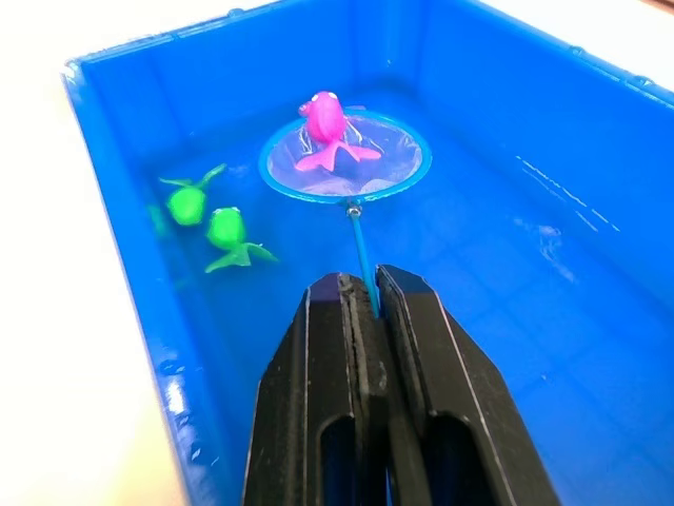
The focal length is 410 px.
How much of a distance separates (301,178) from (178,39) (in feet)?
0.364

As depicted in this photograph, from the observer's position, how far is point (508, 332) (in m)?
0.182

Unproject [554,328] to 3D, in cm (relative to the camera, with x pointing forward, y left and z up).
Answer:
(18.2, -9.5, -3.5)

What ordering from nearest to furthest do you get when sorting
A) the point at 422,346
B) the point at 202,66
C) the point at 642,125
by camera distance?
the point at 422,346, the point at 642,125, the point at 202,66

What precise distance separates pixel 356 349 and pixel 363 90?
0.250 m

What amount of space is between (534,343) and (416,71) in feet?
0.612

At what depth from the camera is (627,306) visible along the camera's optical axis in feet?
0.611

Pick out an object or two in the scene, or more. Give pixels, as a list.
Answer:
- small blue-hooped net [343, 158]

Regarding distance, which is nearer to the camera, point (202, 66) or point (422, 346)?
point (422, 346)

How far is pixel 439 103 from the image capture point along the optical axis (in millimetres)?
264

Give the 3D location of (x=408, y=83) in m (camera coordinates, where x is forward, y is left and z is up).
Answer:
(0.281, -0.048, 0.112)

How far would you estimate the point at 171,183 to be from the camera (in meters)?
0.241

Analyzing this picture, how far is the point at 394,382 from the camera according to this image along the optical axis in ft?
0.210

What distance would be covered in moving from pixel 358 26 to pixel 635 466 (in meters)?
0.257

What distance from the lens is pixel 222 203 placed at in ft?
0.760

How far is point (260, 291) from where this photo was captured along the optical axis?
0.196 meters

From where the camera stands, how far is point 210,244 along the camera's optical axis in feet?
0.699

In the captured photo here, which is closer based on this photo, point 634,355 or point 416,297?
point 416,297
